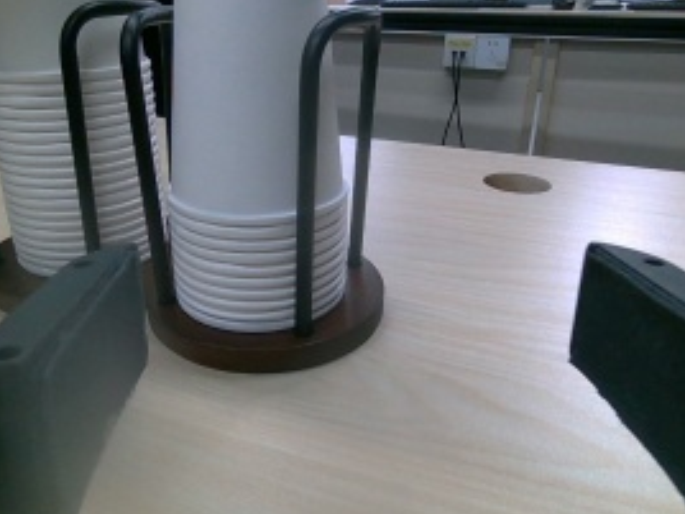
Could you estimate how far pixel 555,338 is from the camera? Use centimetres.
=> Approximately 24.3 cm.
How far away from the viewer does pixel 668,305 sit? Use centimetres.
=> Pixel 668,305 sits about 7.4 cm away.
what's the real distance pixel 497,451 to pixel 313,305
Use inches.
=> Looks like 3.3 in.
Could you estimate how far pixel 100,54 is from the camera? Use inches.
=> 8.8 in or so.
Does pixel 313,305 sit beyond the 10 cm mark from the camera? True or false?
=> true
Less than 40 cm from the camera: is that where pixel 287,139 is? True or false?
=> true
